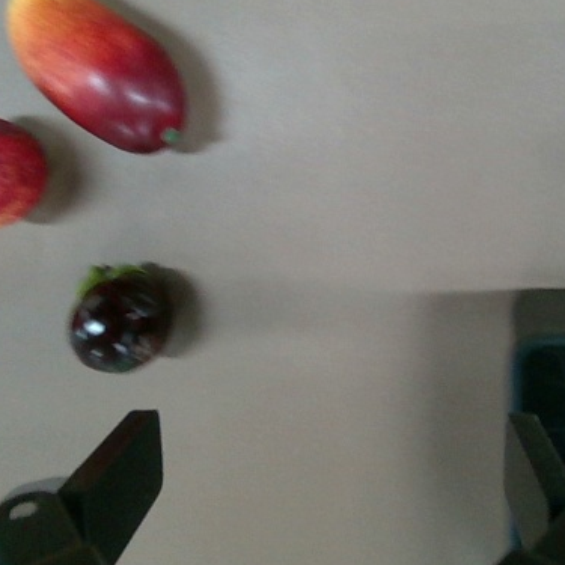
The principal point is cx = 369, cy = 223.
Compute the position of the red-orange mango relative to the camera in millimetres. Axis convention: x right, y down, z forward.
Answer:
(-143, -85, 306)
